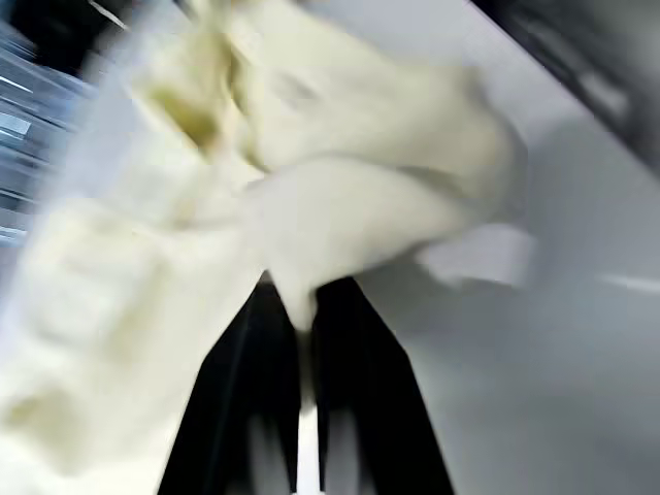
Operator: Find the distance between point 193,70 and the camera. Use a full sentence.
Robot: From where the picture was taken, point 193,70 is about 20.2 centimetres away.
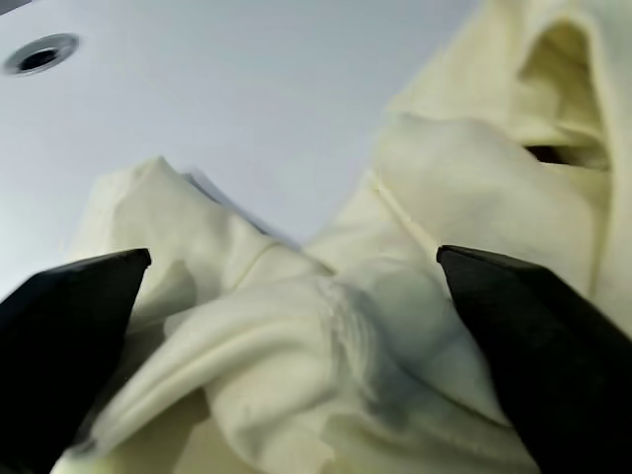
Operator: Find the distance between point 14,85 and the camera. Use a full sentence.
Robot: From where the picture was taken, point 14,85 is about 24.3 centimetres away.
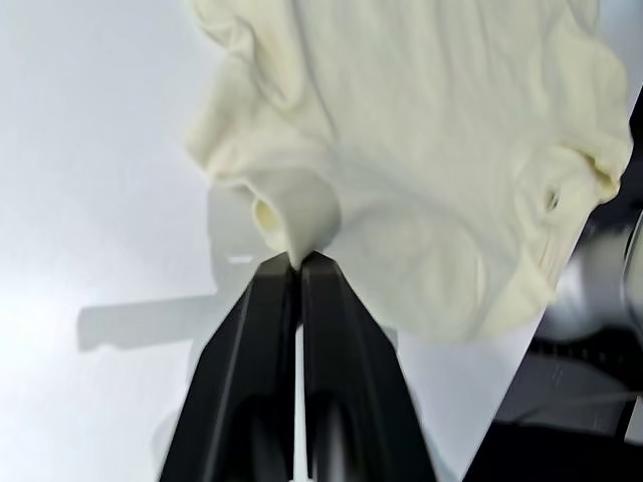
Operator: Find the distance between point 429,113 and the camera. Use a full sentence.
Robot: From where the picture was taken, point 429,113 is about 20.2 centimetres away.
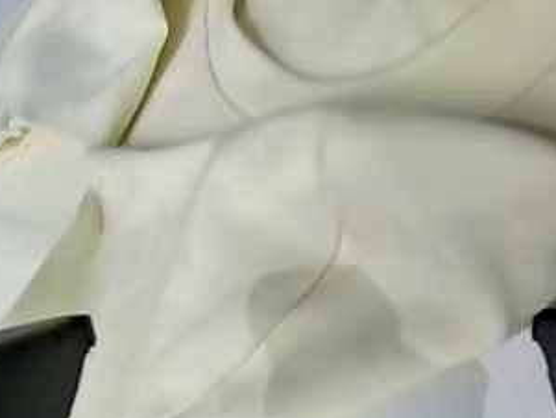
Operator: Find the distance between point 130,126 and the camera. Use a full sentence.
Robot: From where the picture was taken, point 130,126 is about 23.2 centimetres away.
